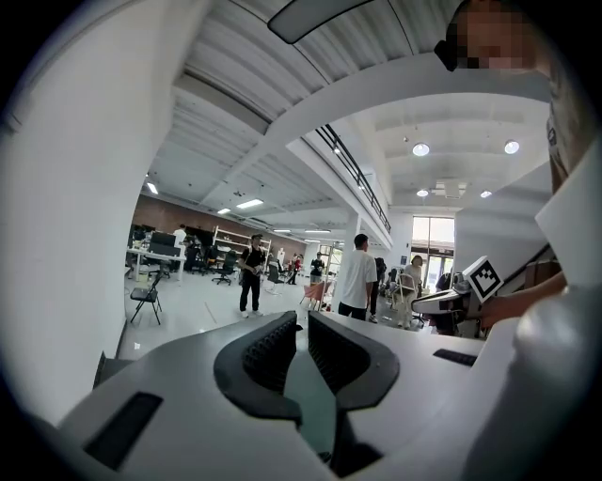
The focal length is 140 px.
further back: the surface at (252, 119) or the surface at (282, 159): The surface at (282, 159).
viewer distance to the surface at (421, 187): 5.6 meters.
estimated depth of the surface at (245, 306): 2.9 meters.
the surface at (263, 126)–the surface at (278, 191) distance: 2.1 meters.
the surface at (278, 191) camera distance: 3.4 meters.
